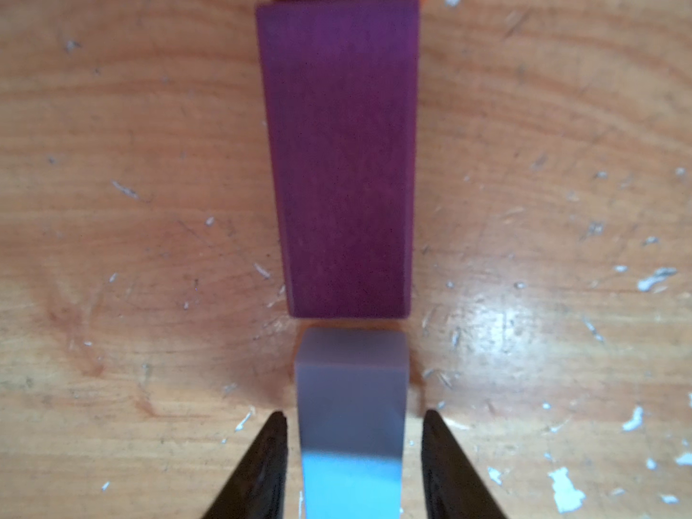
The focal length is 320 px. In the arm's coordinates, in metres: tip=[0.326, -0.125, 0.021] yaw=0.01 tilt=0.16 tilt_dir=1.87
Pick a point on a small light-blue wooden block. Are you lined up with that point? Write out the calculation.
Small light-blue wooden block: at (350, 391)
Where the gripper would land: (353, 427)
Offset right in the picture ≈ 0.000 m
Offset up in the picture ≈ 0.021 m
Picture right, in the arm's axes = (cos(yaw), sin(yaw)) = (cos(0.01), sin(0.01)) = (1.000, 0.010)
Picture up, in the arm's axes = (-sin(yaw), cos(yaw)) = (-0.010, 1.000)
Move = offset right · picture right + offset up · picture up = 0.000 · (1.000, 0.010) + 0.021 · (-0.010, 1.000) = (0.000, 0.021) m
New position = tip + move = (0.326, -0.125) + (0.000, 0.021) = (0.326, -0.104) m
Length of the move = √(0.000² + 0.021²) = 0.021 m
Lined up (within 0.02 m)? 0.021 ≥ 0.02, so no
